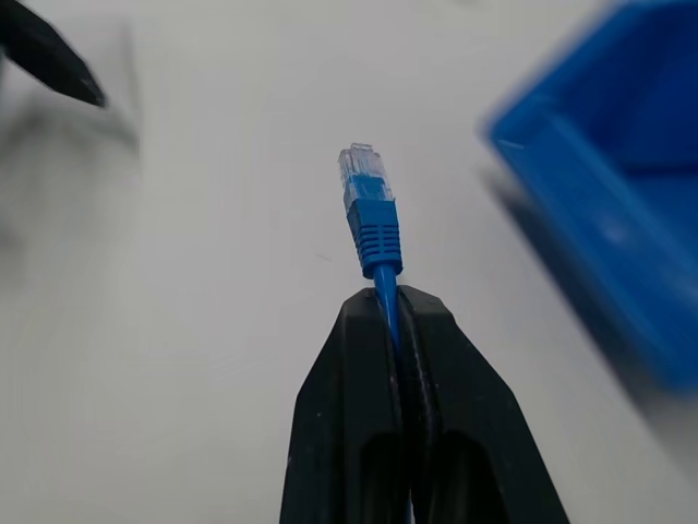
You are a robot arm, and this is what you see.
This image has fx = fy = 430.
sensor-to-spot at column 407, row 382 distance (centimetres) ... 7.2
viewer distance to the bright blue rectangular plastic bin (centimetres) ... 14.4
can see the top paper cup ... false
